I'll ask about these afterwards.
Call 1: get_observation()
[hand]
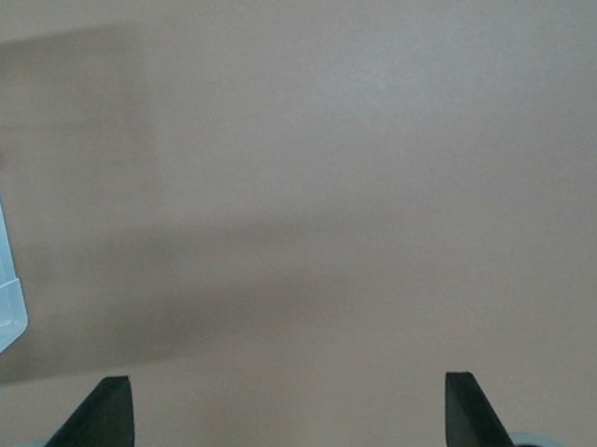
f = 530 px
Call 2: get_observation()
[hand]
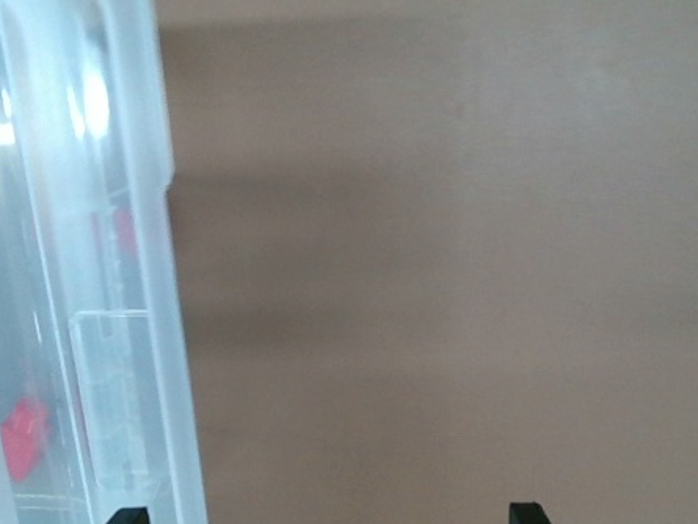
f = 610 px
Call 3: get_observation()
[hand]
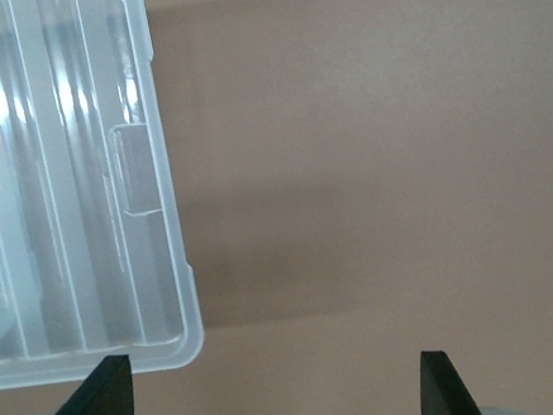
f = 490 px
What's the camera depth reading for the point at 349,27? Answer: about 58.8 centimeters
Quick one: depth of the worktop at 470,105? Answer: about 59.2 centimeters
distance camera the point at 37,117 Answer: about 59.9 centimeters
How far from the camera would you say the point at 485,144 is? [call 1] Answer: about 62.6 centimeters
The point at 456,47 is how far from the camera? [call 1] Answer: about 61.0 centimeters
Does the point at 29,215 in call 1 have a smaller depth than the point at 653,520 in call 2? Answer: nope
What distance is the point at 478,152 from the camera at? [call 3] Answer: about 60.1 centimeters
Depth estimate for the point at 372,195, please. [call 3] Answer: about 62.4 centimeters
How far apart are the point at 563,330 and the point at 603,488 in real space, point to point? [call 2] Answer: about 13.3 centimeters
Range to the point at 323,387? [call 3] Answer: about 67.9 centimeters
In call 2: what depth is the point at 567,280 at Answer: about 41.9 centimeters
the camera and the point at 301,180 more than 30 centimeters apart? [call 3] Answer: yep
